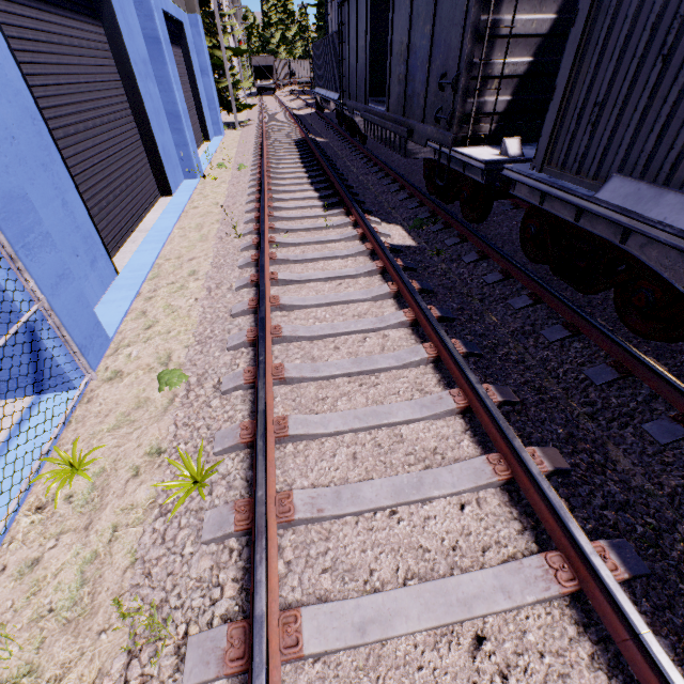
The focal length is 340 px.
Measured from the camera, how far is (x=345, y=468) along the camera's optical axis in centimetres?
302

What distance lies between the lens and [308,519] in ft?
8.55

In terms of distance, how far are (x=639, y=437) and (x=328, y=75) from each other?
2313cm

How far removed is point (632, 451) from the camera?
316 centimetres

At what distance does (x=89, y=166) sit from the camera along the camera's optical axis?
20.7ft

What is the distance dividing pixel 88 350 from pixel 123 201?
497 centimetres

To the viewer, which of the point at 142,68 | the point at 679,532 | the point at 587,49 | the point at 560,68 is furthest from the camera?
the point at 142,68

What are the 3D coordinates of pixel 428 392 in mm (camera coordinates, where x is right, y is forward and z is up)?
(932, 3705, -550)

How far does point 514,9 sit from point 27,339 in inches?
313

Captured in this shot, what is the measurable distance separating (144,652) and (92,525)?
1.13 meters

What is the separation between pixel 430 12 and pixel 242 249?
5.82 m

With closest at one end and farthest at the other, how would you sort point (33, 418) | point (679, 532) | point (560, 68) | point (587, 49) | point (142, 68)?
point (679, 532) < point (33, 418) < point (587, 49) < point (560, 68) < point (142, 68)

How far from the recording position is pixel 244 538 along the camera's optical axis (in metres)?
2.57

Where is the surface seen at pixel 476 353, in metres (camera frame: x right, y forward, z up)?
(1.59, 4.05, -0.13)

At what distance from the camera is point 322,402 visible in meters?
3.63

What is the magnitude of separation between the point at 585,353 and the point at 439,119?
5354mm

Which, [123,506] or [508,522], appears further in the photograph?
[123,506]

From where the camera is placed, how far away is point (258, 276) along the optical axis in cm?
551

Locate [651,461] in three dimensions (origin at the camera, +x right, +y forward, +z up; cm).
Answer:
(277, 306, -107)

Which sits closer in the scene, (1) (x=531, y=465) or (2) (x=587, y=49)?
(1) (x=531, y=465)

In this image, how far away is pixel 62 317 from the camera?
12.3 feet

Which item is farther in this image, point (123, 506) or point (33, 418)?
point (33, 418)

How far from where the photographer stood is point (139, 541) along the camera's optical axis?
267 cm
